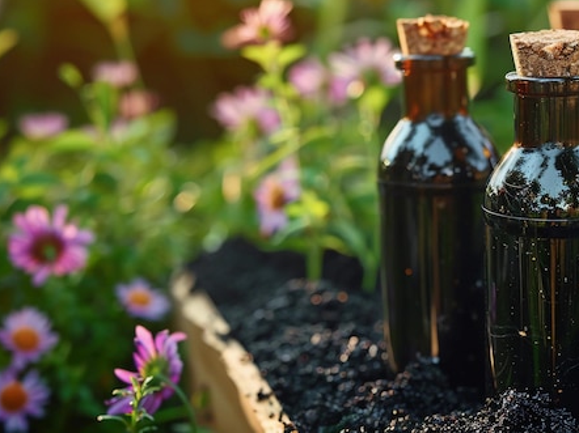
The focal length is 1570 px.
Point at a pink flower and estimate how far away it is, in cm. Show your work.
Location: (153, 366)
Edges: (127, 412), (173, 332)
Span in pixels = √((173 - 127)² + (412 - 332)²) = 92 px
Actual span ≈ 4.3 cm
Distance = focal length · actual span / span in pixels = 1570 · 4.3 / 92 = 73.4 cm
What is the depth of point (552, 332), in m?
0.66
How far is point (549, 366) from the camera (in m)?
0.66
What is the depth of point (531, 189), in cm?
64.4
